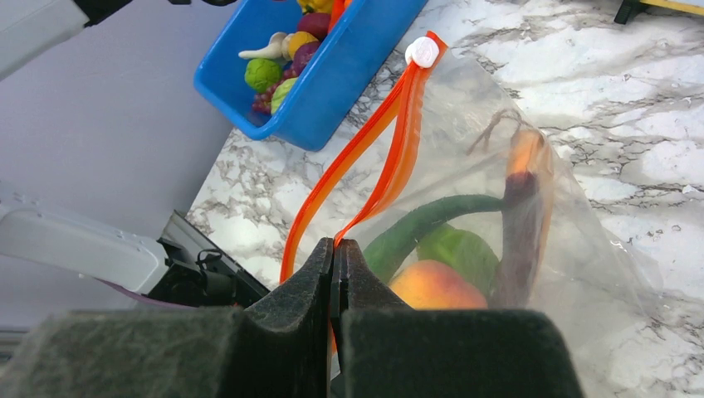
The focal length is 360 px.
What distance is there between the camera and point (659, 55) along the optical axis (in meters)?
0.36

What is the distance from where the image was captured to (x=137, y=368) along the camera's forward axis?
3.0 cm

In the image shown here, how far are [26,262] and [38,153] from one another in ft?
0.65

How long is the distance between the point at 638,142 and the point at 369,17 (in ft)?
1.18

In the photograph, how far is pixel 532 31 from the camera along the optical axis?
45.2 centimetres

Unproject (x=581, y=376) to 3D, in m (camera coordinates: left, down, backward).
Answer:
(-0.200, 0.154, -0.314)

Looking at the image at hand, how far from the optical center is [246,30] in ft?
2.20

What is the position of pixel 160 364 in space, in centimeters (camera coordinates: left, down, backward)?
(1.7, 1.4, -3.1)

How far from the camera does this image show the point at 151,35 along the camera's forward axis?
0.64 meters

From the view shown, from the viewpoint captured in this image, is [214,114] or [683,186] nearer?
[683,186]

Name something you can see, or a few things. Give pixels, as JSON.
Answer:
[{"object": "zip-top bag", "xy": [532, 141]}]

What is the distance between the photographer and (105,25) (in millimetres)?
589

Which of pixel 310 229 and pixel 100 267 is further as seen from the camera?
pixel 310 229

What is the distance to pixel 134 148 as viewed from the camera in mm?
685

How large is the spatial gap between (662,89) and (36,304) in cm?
98.8

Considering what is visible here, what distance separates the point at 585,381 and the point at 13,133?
821 millimetres

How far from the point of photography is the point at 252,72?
2.194 ft

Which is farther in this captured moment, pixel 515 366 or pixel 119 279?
pixel 119 279
